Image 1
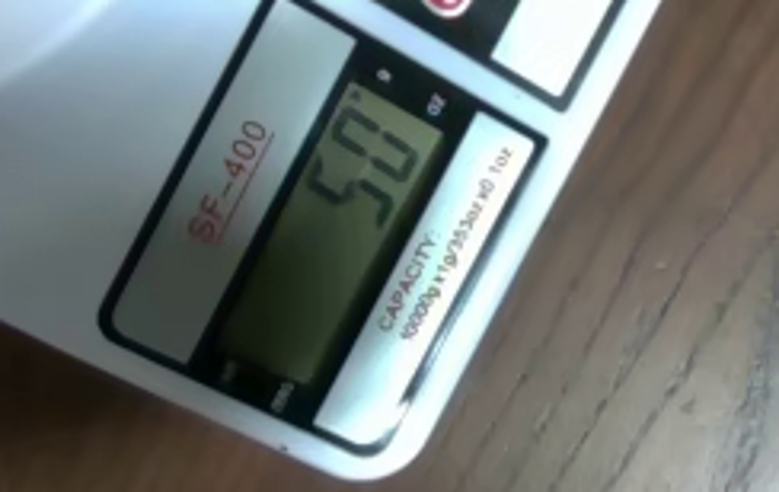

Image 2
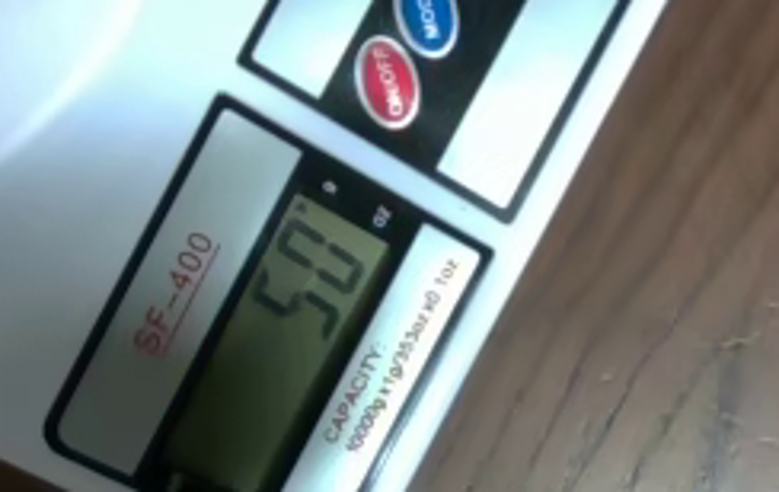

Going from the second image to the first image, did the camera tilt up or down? down
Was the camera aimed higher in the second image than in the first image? yes
